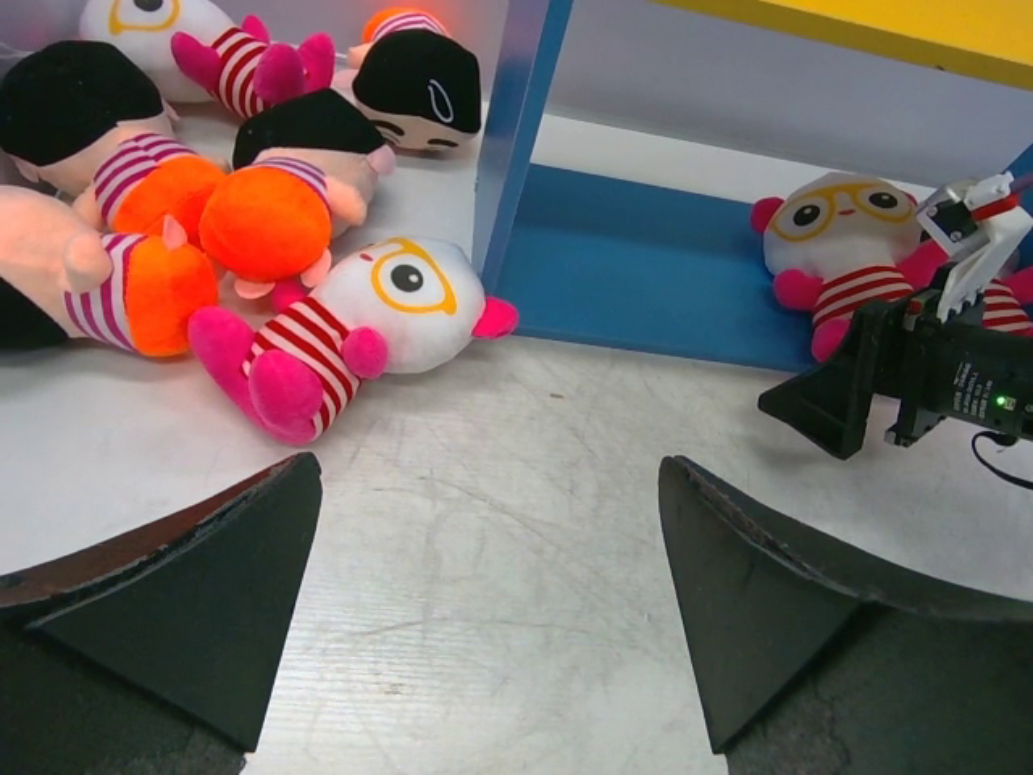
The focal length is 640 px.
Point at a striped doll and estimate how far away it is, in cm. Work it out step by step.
Pixel: (252, 73)
Edges: (193, 79), (335, 47)
Apparent span = sqrt((335 - 193)^2 + (79 - 47)^2) = 146 px
Actual span: about 12.2 cm
Distance from the camera = focal length * actual span / apparent span = 640 * 12.2 / 146 = 53.5 cm
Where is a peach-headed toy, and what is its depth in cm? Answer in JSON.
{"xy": [126, 291], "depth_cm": 36.7}
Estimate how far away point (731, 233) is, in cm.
61.0
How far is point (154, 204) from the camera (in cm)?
42.2
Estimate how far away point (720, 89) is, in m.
0.679
